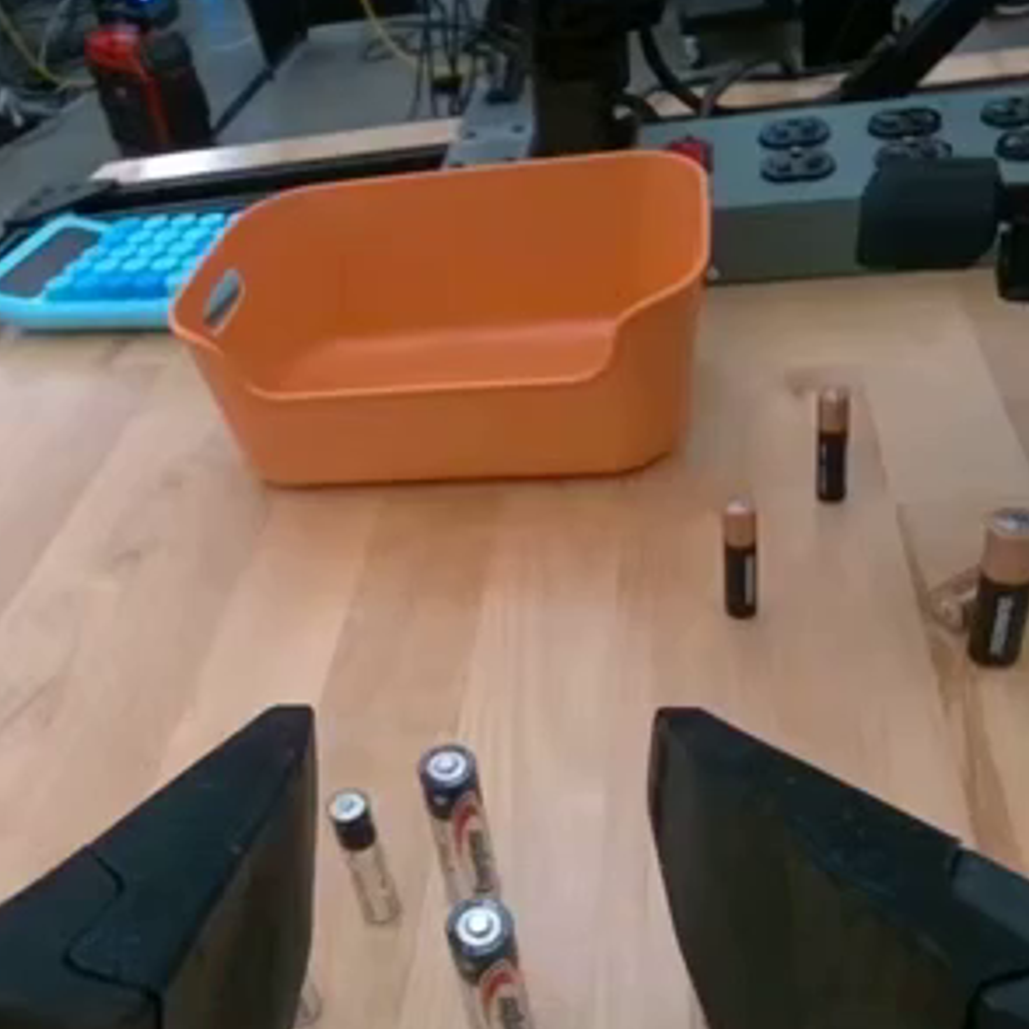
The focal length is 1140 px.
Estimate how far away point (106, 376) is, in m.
0.591
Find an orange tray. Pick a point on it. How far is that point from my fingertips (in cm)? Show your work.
Where the fingertips would meet: pixel (506, 759), depth ~ 11.0 cm
Orange tray: pixel (435, 320), depth ~ 53.7 cm
Forward = object depth - fingertip depth = 53.7 - 11.0 = 42.7 cm
Right of the fingertips ~ 0.6 cm
Down from the fingertips ~ -13.3 cm
Distance = sqrt(forward**2 + right**2 + down**2) = sqrt(42.7**2 + 0.6**2 + (-13.3)**2) = 44.7 cm
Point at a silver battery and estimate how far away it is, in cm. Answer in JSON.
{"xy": [348, 806], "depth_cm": 28.1}
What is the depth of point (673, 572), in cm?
39.1
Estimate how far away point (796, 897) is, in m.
0.077
